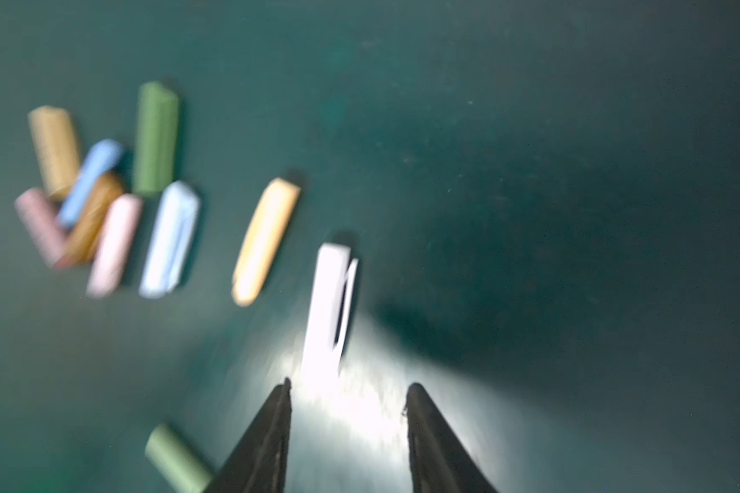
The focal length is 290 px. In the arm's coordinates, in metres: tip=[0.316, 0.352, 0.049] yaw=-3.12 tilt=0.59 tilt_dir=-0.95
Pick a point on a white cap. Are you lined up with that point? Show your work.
White cap: at (329, 309)
Going straight down, the gripper lands at: (375, 356)
Offset right in the picture ≈ -0.019 m
Offset up in the picture ≈ 0.020 m
Picture right, in the arm's axes = (cos(yaw), sin(yaw)) = (cos(-3.12), sin(-3.12)) = (-1.000, -0.022)
Picture up, in the arm's axes = (-sin(yaw), cos(yaw)) = (0.022, -1.000)
Move = offset right * picture right + offset up * picture up = -0.019 * (-1.000, -0.022) + 0.020 * (0.022, -1.000) = (0.019, -0.020) m
New position = tip + move = (0.316, 0.352) + (0.019, -0.020) = (0.335, 0.332) m
Distance to move = sqrt(0.019^2 + (-0.020)^2) = 0.028 m
Lined up (within 0.02 m)? 0.028 >= 0.02, so no
